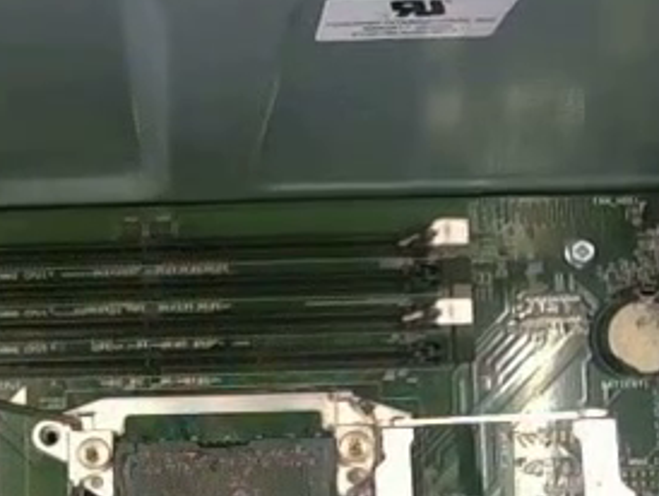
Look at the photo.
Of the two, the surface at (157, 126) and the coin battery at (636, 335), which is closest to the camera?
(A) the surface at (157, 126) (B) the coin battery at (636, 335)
(A) the surface at (157, 126)
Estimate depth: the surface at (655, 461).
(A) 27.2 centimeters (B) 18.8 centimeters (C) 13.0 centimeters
(A) 27.2 centimeters
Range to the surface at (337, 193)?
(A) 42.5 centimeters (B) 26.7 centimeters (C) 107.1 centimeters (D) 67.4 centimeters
(B) 26.7 centimeters
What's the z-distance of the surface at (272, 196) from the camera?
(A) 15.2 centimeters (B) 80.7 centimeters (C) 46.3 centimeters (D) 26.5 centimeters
(D) 26.5 centimeters
